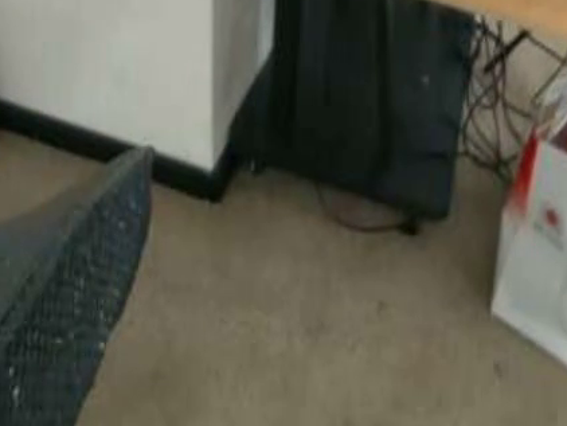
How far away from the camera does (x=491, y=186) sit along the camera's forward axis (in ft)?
4.419

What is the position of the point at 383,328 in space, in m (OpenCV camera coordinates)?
(0.172, 0.146, 1.115)

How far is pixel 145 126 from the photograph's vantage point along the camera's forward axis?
4.121 ft

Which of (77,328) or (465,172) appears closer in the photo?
(77,328)

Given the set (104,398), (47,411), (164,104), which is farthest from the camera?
(164,104)

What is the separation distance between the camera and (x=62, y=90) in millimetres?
1279

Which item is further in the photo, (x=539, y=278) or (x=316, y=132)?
(x=316, y=132)

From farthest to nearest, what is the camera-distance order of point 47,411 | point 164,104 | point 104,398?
point 164,104 → point 104,398 → point 47,411

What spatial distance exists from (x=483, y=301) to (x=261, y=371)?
41.0 cm

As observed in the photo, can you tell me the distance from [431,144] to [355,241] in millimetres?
230

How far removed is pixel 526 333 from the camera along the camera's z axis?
3.686 feet

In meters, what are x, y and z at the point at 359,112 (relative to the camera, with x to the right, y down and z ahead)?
(0.158, -0.156, 1.334)

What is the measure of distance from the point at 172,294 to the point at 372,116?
486 millimetres

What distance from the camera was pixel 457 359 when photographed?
1085 mm

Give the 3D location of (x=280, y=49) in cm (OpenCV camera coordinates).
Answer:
(-0.4, -24.4, 129.3)

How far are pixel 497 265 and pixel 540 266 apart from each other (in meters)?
0.092

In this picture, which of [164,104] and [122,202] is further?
[164,104]

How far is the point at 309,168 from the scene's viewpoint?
1.262m

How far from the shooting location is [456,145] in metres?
1.303

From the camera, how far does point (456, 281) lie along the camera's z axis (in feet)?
3.886

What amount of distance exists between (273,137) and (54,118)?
0.422m

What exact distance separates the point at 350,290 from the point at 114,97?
50.9cm

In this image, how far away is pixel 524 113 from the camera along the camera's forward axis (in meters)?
1.520
